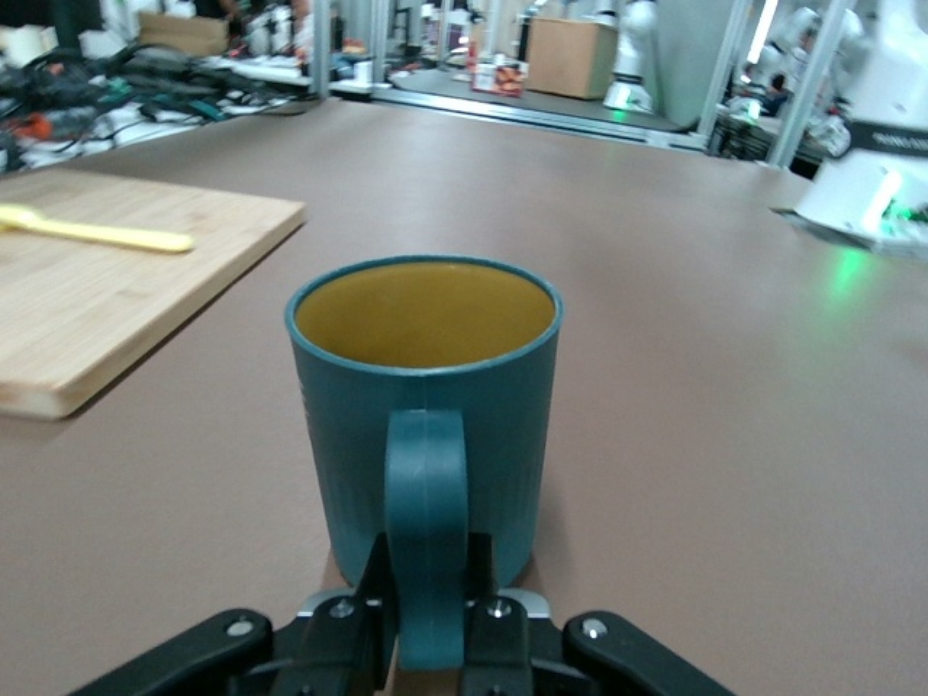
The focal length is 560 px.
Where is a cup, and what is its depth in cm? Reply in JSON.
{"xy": [424, 354], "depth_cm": 22.2}
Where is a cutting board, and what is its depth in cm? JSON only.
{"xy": [84, 308], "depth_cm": 30.1}
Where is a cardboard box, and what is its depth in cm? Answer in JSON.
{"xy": [192, 35], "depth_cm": 213.6}
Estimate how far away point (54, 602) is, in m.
0.172
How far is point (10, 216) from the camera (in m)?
0.380
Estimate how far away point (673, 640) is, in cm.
18.8
